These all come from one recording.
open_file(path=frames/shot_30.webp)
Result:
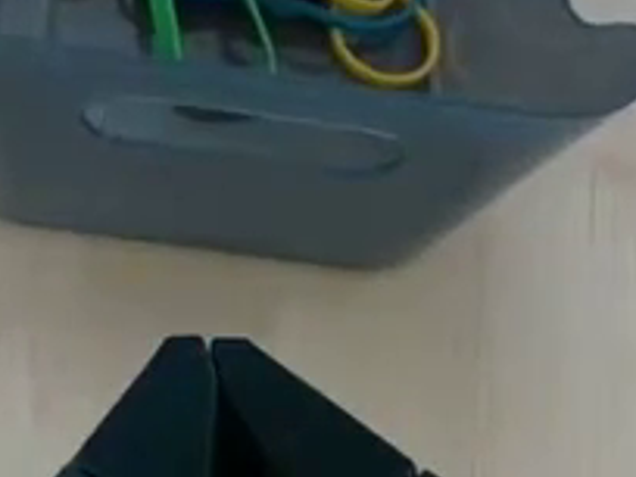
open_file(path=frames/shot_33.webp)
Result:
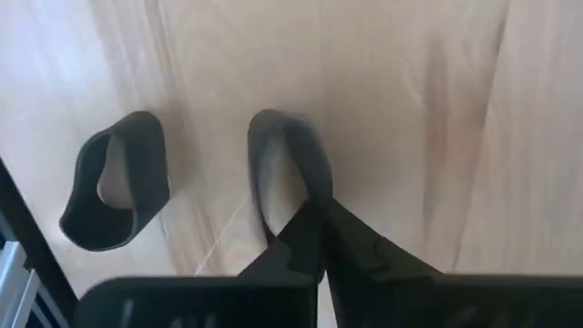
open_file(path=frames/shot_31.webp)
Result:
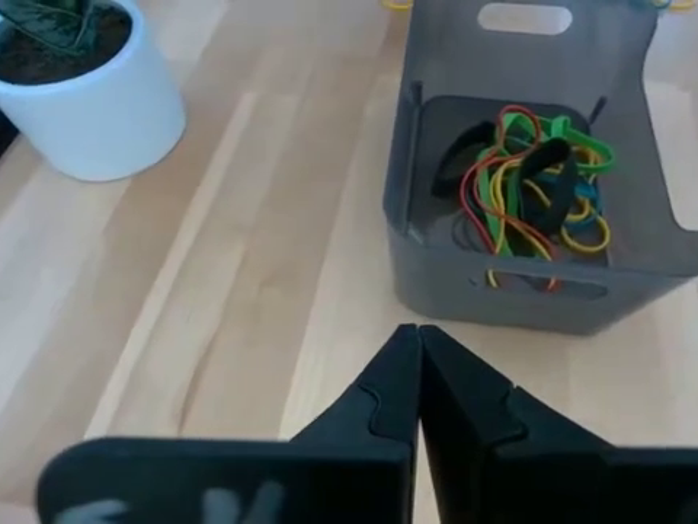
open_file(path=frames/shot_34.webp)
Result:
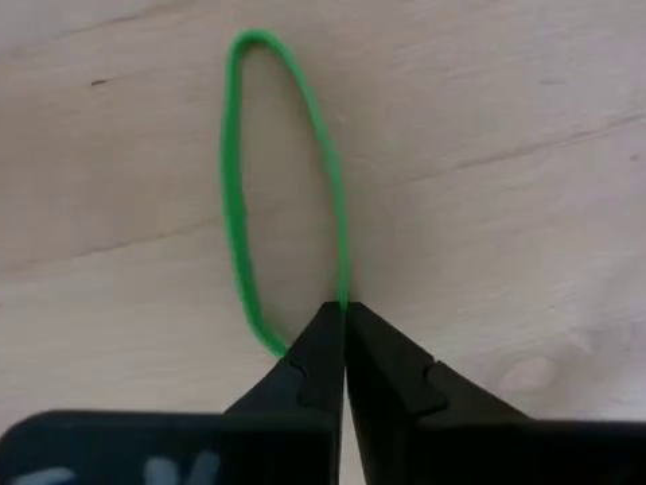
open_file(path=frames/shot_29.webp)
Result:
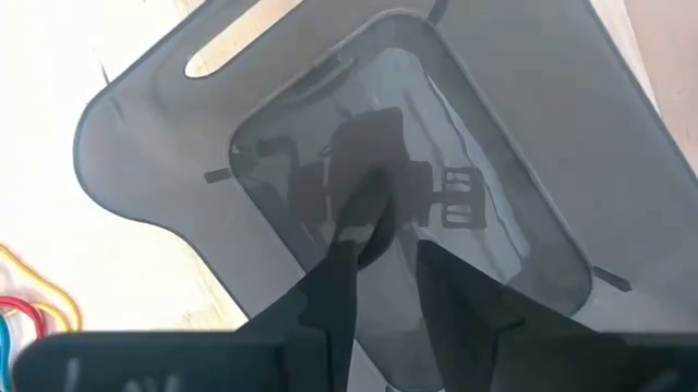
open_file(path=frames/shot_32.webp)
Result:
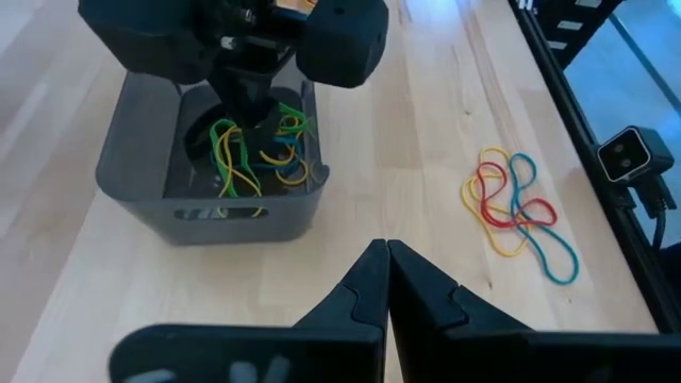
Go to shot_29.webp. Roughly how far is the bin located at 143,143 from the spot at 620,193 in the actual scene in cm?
23.1 cm

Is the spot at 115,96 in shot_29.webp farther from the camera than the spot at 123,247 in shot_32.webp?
No

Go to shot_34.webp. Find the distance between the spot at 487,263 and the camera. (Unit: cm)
10.5 cm

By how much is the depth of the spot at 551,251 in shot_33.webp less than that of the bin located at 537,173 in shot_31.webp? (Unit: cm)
17.5 cm

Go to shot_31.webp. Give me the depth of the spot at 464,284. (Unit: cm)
20.8 cm

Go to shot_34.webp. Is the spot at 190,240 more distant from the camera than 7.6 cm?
Yes

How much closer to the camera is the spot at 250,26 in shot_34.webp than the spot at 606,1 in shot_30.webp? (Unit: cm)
22.0 cm

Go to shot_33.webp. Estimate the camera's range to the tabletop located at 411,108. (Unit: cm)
8.4 cm

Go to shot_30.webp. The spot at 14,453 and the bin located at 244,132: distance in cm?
8.3 cm

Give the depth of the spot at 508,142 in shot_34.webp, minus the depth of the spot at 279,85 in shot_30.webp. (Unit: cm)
-7.1 cm

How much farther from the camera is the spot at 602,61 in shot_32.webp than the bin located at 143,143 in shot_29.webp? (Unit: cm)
180.6 cm

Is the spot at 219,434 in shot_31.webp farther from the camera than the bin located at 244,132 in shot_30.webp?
Yes

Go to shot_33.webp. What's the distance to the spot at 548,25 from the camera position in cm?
7.0 cm

